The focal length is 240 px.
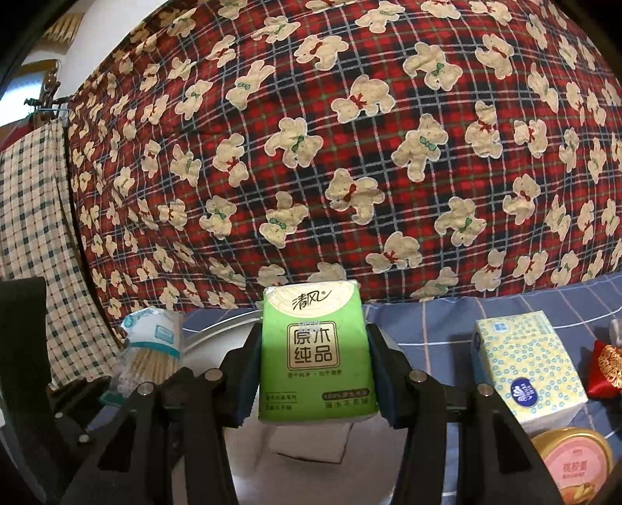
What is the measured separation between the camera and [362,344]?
3.85 inches

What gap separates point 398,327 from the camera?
0.987ft

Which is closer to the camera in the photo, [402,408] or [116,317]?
[402,408]

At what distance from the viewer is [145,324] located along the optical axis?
0.524 feet

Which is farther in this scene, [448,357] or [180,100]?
[180,100]

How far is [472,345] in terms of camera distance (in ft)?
0.67

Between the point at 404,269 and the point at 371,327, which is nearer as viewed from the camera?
the point at 371,327

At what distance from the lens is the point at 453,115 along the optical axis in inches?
8.13

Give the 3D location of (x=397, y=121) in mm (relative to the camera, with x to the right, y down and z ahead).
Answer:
(97, -171, 229)

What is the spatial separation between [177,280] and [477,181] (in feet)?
1.96

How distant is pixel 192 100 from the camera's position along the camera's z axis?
0.27 meters

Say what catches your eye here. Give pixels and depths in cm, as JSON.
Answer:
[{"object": "blue checked sheet", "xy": [435, 323], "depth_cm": 28.6}, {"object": "green tissue pack", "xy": [317, 350], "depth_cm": 9.7}]

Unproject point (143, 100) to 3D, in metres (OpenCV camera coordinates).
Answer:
(-0.341, -0.335, 0.294)

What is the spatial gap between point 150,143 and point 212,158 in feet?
0.55

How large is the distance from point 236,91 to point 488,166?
1.144 ft

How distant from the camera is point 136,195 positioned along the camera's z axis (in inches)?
14.41

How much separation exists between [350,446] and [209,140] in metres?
0.41

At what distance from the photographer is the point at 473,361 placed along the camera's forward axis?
198 mm
